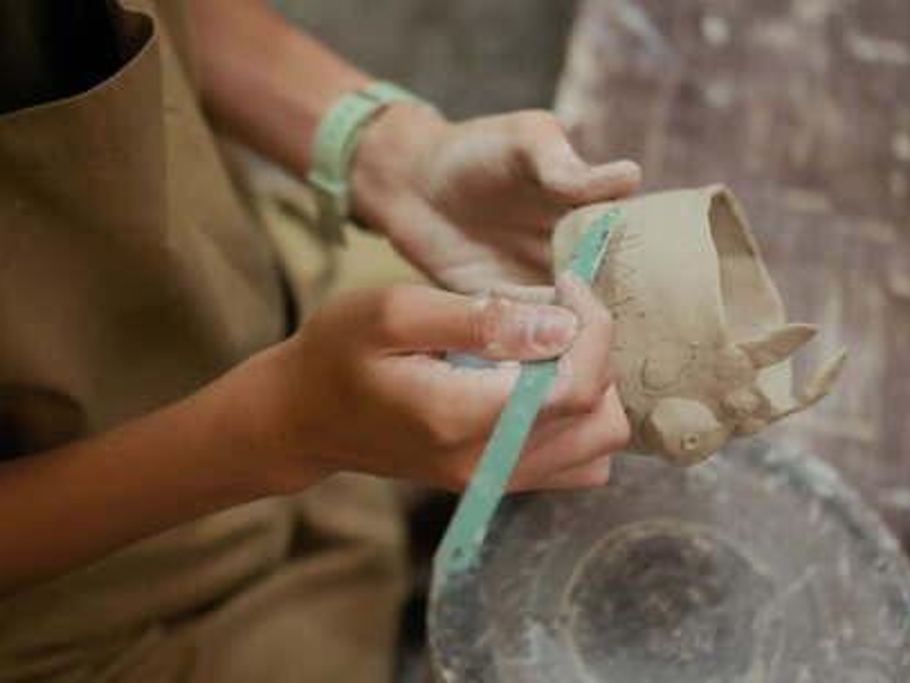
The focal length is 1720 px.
**Question:** Can you tell how far the pottery carving tool located at [513, 427] is from the camera?
**Answer:** Approx. 593 millimetres

**Question:** What's the straight distance from the point at [16, 524] over to the point at [459, 320]?
**Answer:** Approx. 201 millimetres

**Question:** Is the unfired clay vessel in excess of 400 millimetres from the lens?
**Answer:** Yep

**Question:** does the camera sit more than 280 millimetres from the point at [55, 73]
**Answer:** Yep

**Question:** Distance of the point at [459, 320] from the lens?
**Answer:** Approx. 616 millimetres

